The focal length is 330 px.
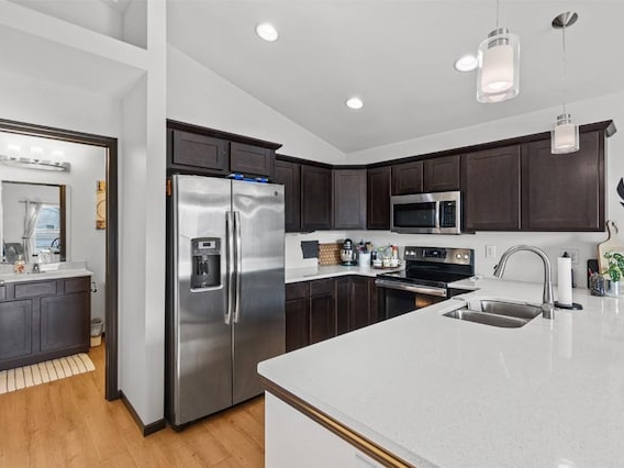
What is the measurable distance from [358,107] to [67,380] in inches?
147

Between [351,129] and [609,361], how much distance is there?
314cm

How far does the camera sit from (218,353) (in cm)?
242

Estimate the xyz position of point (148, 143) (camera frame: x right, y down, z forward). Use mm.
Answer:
(-1093, -608, 2209)

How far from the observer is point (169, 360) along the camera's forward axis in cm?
232

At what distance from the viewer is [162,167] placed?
226 cm

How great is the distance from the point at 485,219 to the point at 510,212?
0.20 metres

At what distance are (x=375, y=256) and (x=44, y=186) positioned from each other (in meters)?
3.87

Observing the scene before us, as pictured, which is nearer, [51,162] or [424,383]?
[424,383]

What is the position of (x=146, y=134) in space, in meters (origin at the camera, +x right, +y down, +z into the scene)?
(-1.11, -0.67, 2.21)

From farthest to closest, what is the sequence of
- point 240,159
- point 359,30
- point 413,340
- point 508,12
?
point 240,159 → point 359,30 → point 508,12 → point 413,340

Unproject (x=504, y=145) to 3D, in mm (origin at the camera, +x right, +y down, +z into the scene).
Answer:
(1604, -736, 2738)

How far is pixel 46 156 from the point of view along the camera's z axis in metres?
3.65

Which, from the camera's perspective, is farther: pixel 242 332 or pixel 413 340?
pixel 242 332

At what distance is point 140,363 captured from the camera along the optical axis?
7.60 feet

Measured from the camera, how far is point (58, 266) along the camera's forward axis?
12.2 ft

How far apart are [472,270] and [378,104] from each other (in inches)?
73.5

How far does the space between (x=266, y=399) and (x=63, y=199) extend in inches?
156

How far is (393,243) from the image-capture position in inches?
155

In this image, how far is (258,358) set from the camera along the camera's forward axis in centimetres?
267

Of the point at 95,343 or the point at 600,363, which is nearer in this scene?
the point at 600,363

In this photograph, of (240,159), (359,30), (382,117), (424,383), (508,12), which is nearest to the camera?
(424,383)

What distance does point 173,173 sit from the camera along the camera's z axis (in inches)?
102
